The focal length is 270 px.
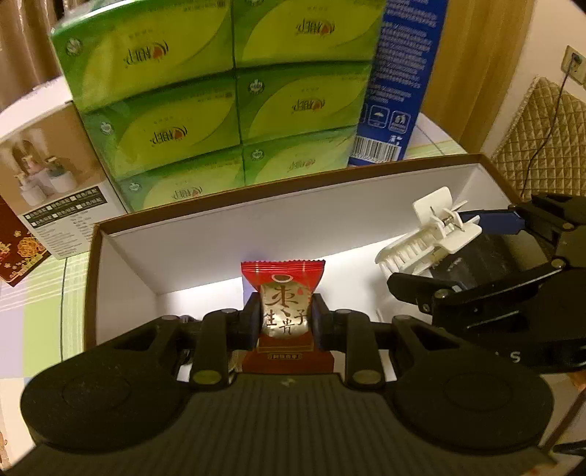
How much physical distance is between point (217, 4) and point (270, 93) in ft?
0.31

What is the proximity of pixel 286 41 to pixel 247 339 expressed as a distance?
0.675 feet

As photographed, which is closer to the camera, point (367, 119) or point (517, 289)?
point (517, 289)

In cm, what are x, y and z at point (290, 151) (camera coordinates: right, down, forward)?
(0.3, -8.6, 27.9)

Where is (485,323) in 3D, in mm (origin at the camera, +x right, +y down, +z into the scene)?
(87, 40, 92)

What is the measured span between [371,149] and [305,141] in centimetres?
10.7

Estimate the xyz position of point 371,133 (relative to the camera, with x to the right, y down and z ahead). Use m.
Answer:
(0.104, -0.124, 0.314)

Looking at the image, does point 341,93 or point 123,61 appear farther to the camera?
point 341,93

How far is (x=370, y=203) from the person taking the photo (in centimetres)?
21.9

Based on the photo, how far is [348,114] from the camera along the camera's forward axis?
26.2 centimetres

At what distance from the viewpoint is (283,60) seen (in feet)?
0.62

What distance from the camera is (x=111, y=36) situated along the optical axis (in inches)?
4.64

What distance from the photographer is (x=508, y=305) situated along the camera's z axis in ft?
0.29

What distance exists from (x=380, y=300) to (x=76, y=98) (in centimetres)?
31.6

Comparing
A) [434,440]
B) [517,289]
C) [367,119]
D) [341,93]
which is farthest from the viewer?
[367,119]

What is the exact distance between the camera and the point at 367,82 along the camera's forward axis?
9.20 inches

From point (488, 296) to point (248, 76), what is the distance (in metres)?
0.22

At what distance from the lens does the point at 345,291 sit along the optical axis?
0.25 metres

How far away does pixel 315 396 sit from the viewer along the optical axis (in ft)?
0.18

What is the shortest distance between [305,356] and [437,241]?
105 millimetres

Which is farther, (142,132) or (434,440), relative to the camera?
(142,132)

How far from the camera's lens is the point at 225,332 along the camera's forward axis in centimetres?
8.3

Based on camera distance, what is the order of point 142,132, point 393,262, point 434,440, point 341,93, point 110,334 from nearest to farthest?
1. point 434,440
2. point 110,334
3. point 393,262
4. point 142,132
5. point 341,93
